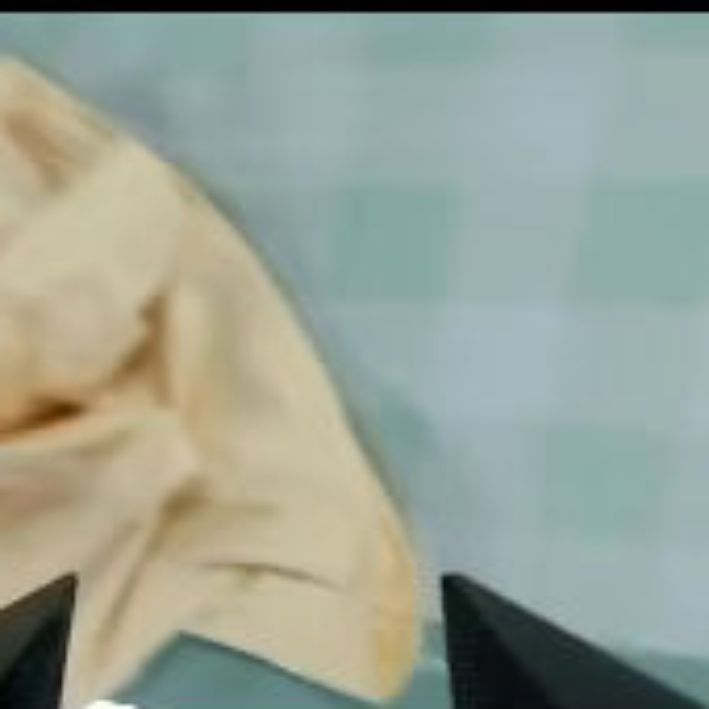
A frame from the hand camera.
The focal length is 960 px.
Compare the spot at 181,669 with the spot at 590,85: which one is closer to the camera?
(A) the spot at 181,669 (B) the spot at 590,85
B
The spot at 385,381 — depth?
(A) 701 mm (B) 176 mm (C) 351 mm (D) 1400 mm
C
Report the depth value at the spot at 423,223.
(A) 890 mm (B) 1444 mm (C) 549 mm (D) 338 mm
D
What is the true 3D distance from the spot at 560,548 to the spot at 423,223?
(A) 227 mm (B) 122 mm
B
Can you tell how far the spot at 552,577 is from the camera?
(A) 512 mm (B) 226 mm (C) 340 mm
C
distance the spot at 552,577 and the spot at 681,93
(A) 162 mm (B) 77 mm (C) 37 mm (D) 342 mm
A
